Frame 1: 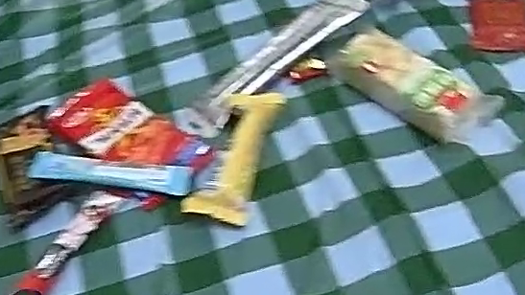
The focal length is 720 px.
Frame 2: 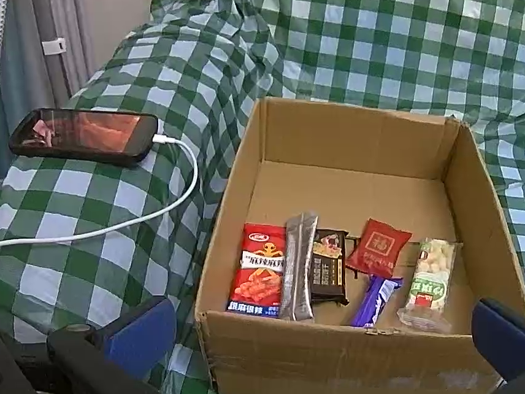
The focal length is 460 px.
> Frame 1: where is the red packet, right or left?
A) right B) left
A
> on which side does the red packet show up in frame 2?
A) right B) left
A
